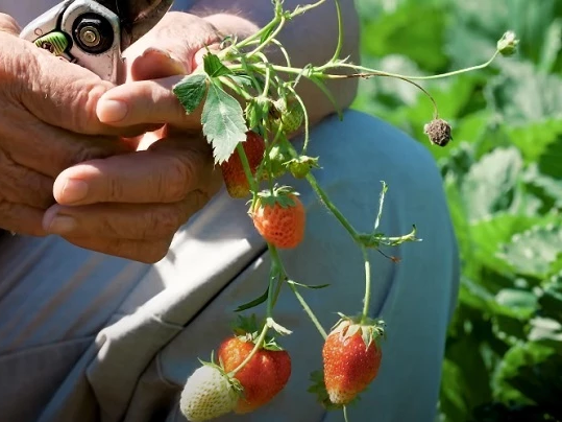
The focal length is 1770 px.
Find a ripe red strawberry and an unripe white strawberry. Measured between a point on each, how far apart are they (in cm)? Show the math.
Ripe red strawberry: pixel (351, 358), depth ≈ 75.1 cm
Unripe white strawberry: pixel (209, 394), depth ≈ 76.0 cm
Difference across the image ≈ 6.3 cm
Depth difference = 76.0 - 75.1 = 0.9 cm
Distance = √(difference across the image² + depth difference²) = √(6.3² + 0.9²) = 6.4 cm
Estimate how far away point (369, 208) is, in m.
0.939
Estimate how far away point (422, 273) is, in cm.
96.8
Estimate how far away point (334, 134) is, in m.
0.954
